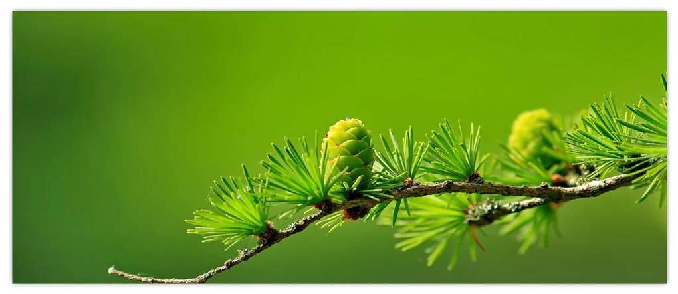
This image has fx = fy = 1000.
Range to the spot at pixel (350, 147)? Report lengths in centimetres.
About 32.6 cm.

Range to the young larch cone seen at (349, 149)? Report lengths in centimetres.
About 32.6 cm.

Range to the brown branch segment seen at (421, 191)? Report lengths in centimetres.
About 32.2 cm.

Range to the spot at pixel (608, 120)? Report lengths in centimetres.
About 34.9 cm.

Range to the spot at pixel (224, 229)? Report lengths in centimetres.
About 32.7 cm.

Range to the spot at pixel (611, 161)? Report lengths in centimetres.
About 34.7 cm.

